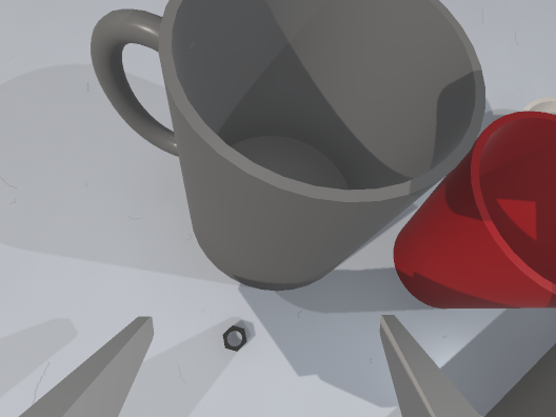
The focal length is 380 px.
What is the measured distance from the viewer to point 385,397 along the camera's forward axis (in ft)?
0.576

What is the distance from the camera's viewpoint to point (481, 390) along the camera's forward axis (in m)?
0.182

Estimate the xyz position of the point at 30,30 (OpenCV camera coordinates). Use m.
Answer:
(-0.142, -0.102, 0.222)

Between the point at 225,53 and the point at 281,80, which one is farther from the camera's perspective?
the point at 281,80

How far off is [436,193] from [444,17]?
0.226ft

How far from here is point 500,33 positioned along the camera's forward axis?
28.2 centimetres

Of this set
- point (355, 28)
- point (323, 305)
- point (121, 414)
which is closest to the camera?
point (355, 28)

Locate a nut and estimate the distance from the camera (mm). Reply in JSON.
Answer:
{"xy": [242, 334], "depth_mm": 173}

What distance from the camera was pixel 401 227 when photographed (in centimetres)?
20.8

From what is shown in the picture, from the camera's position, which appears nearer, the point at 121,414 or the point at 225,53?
the point at 225,53

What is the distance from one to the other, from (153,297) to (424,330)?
0.432ft

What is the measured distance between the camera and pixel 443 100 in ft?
0.389

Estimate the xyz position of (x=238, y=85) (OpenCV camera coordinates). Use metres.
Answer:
(-0.017, -0.053, 0.164)

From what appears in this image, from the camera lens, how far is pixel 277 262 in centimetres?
13.6

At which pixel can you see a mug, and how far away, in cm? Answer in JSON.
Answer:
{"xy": [299, 101], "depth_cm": 18.4}

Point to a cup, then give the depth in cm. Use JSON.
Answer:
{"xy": [539, 215], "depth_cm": 16.7}

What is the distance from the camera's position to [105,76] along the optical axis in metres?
0.140

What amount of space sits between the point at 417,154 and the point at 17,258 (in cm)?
17.5

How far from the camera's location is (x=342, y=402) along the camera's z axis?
172mm

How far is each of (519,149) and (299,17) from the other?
10.4 cm
